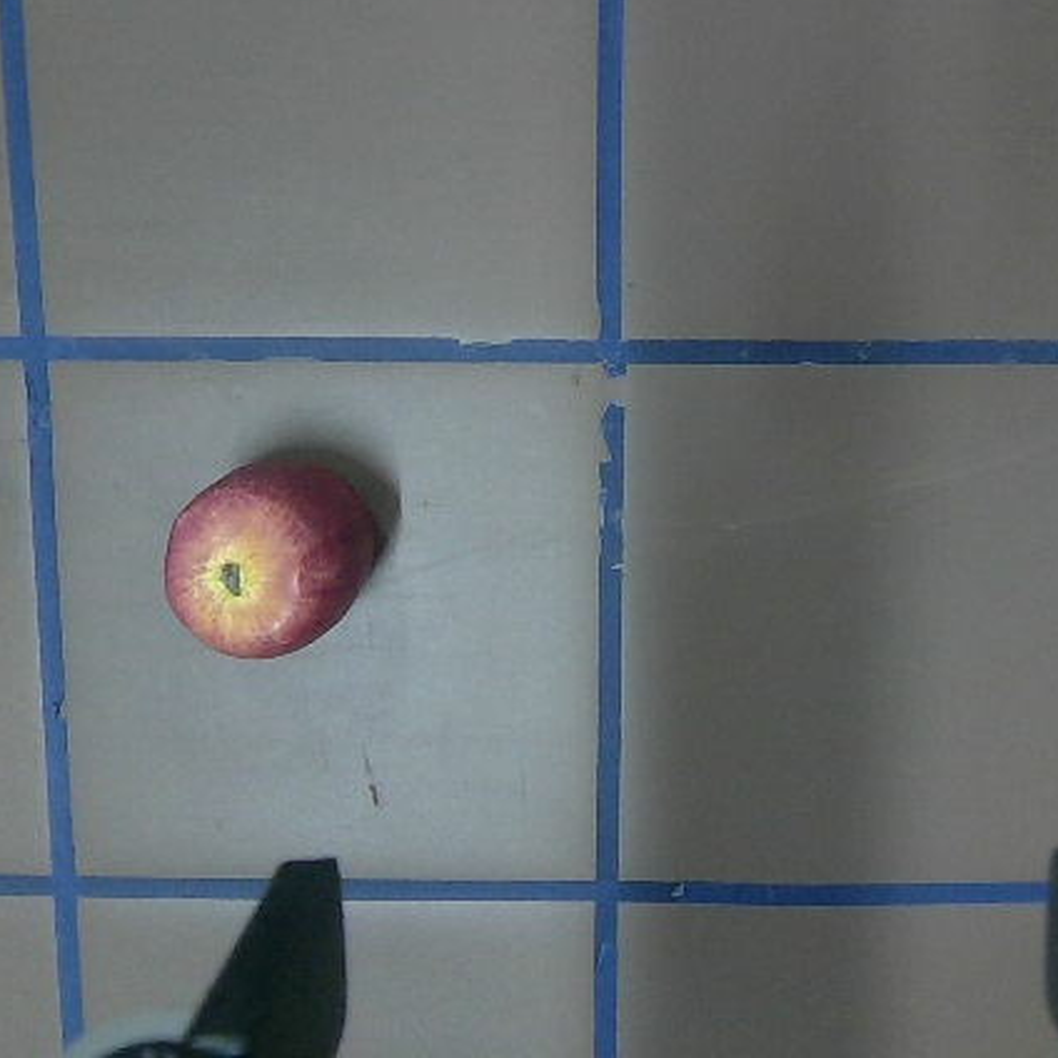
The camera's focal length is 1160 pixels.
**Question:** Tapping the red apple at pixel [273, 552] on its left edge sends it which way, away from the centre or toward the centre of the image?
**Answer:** toward the centre

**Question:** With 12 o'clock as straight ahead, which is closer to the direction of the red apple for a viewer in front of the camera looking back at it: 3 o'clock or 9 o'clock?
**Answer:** 3 o'clock

